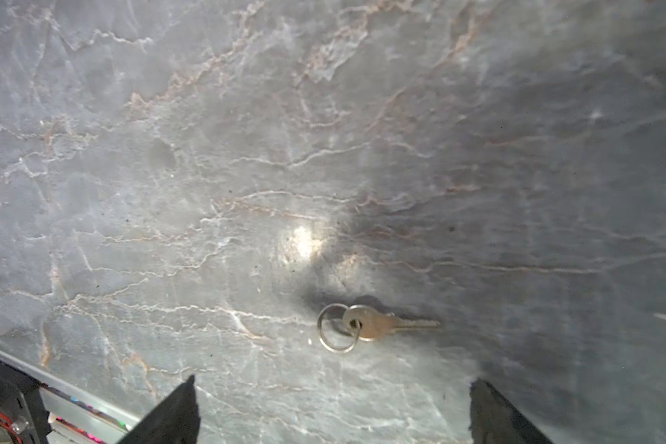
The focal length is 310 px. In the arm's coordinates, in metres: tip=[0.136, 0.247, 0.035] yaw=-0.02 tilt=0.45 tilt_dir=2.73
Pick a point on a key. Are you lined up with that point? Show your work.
Key: at (370, 324)
Going straight down, the gripper lands at: (357, 345)
Offset right in the picture ≈ 0.004 m
Offset up in the picture ≈ 0.010 m
Picture right, in the arm's axes = (cos(yaw), sin(yaw)) = (cos(-0.02), sin(-0.02)) = (1.000, -0.020)
Picture up, in the arm's axes = (-sin(yaw), cos(yaw)) = (0.020, 1.000)
Move = offset right * picture right + offset up * picture up = 0.004 * (1.000, -0.020) + 0.010 * (0.020, 1.000) = (0.004, 0.010) m
Target = tip + move = (0.136, 0.247) + (0.004, 0.010) = (0.140, 0.257) m
Distance to move = sqrt(0.004^2 + 0.010^2) = 0.011 m
Lined up (within 0.02 m)? 0.011 < 0.02, so yes
